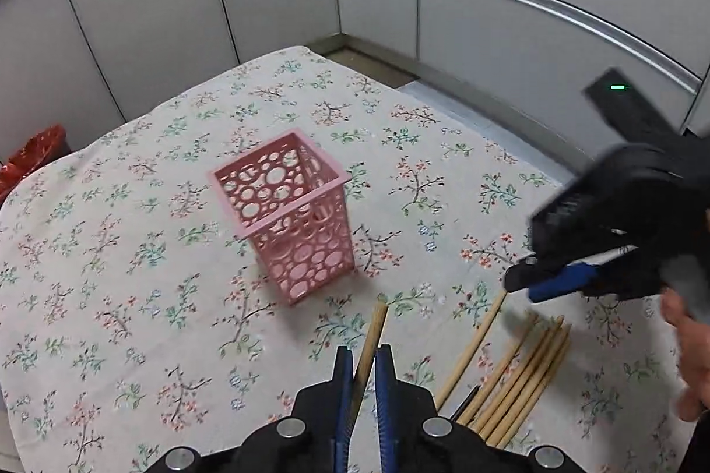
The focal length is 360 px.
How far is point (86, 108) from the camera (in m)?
0.696
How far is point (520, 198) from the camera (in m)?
0.323
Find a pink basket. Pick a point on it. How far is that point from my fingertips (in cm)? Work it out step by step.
Where the fingertips would meet: pixel (364, 364), depth ≈ 13.1 cm
Pink basket: pixel (281, 191), depth ≈ 28.5 cm
Forward = object depth − fingertip depth = 28.5 − 13.1 = 15.4 cm
Right of the fingertips ≈ -6.8 cm
Down from the fingertips ≈ -10.0 cm
Total distance = √(forward² + right² + down²) = √(15.4² + (-6.8)² + (-10.0)²) = 19.6 cm
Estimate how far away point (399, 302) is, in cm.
27.6
